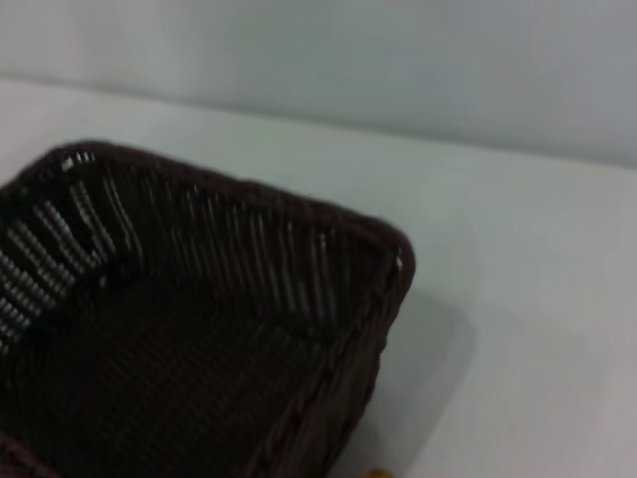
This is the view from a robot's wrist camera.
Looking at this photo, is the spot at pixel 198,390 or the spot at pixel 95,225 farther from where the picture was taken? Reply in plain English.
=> Ranking the spot at pixel 198,390 and the spot at pixel 95,225 by depth, the farther comes out as the spot at pixel 95,225.
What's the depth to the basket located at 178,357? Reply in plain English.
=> From where the picture was taken, the basket located at 178,357 is about 430 mm away.
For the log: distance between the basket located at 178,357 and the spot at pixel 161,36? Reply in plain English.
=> The distance of the basket located at 178,357 from the spot at pixel 161,36 is about 334 mm.
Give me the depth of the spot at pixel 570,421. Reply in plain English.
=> Along the camera's viewing axis, the spot at pixel 570,421 is 367 mm out.
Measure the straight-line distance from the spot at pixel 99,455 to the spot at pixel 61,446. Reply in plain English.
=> The direct distance between the spot at pixel 99,455 and the spot at pixel 61,446 works out to 22 mm.
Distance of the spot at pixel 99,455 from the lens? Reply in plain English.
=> The camera is separated from the spot at pixel 99,455 by 385 mm.
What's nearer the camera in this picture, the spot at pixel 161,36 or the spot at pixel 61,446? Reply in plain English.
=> Of the spot at pixel 161,36 and the spot at pixel 61,446, the shallower in depth is the spot at pixel 61,446.
